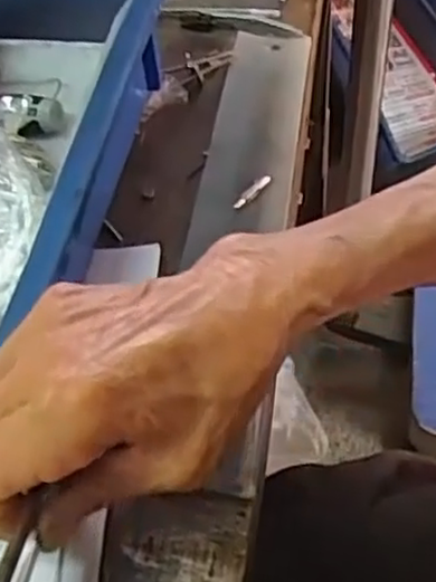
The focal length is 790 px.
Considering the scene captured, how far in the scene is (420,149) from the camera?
1.407 meters

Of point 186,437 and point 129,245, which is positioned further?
point 129,245

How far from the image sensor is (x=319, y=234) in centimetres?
27.9

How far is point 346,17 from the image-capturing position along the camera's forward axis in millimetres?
1549

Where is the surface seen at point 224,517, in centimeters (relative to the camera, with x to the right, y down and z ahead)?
(0.2, 9.1, 33.3)

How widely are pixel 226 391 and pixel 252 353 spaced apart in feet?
0.046

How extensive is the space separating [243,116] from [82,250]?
144mm

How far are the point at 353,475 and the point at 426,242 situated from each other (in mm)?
261

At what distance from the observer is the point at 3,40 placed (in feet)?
1.724

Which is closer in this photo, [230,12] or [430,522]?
[430,522]

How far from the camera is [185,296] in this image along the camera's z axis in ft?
0.828

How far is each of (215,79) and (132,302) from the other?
311mm

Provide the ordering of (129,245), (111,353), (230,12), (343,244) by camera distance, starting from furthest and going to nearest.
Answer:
(230,12)
(129,245)
(343,244)
(111,353)

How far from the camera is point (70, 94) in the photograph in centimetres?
50.8

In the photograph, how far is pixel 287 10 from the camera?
586mm

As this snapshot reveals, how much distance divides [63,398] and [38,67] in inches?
14.37

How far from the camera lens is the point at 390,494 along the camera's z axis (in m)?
0.496

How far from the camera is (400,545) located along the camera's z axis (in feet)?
1.492

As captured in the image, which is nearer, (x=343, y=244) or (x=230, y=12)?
(x=343, y=244)

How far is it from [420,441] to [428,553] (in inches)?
23.11

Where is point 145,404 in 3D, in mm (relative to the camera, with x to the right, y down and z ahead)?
(-21, 32, 230)

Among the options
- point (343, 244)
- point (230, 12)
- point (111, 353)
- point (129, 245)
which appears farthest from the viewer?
point (230, 12)

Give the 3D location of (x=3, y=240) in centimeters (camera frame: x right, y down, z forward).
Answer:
(-10.2, -2.4, 37.3)
